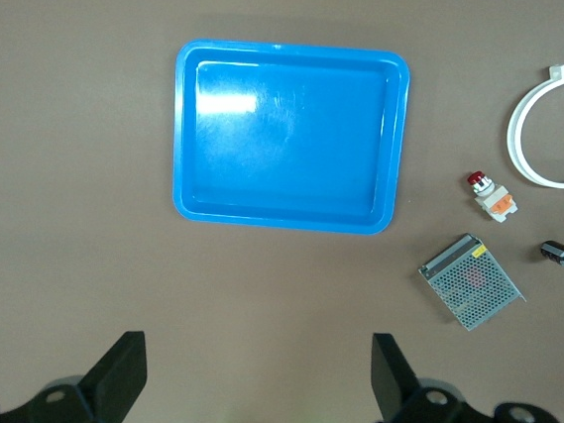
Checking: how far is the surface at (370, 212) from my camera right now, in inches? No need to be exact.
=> 24 inches
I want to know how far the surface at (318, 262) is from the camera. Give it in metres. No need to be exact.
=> 0.62 metres
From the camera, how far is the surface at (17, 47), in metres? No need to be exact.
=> 0.58 metres
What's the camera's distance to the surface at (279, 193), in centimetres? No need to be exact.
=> 60 centimetres
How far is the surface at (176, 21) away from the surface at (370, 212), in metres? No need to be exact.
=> 0.41 metres
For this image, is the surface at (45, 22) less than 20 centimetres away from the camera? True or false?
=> False
